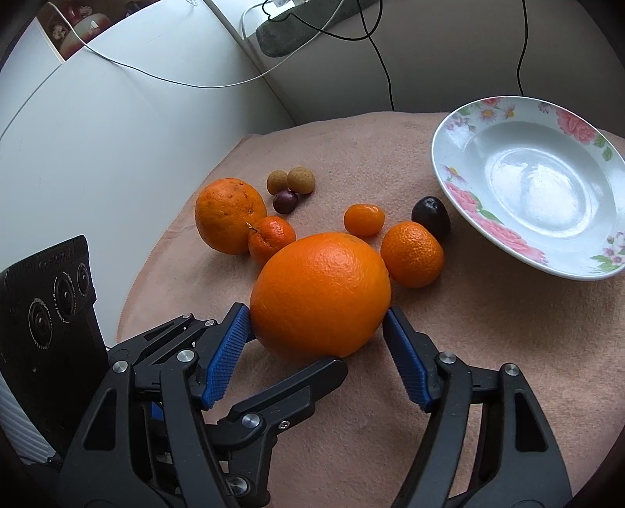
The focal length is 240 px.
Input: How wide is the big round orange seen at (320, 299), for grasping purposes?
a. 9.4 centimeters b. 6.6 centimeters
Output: b. 6.6 centimeters
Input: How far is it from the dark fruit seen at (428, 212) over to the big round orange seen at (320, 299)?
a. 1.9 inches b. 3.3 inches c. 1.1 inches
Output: b. 3.3 inches
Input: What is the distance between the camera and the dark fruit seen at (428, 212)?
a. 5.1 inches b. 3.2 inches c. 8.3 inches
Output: a. 5.1 inches
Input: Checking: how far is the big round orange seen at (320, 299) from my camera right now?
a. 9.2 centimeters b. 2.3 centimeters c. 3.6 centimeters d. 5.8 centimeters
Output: a. 9.2 centimeters
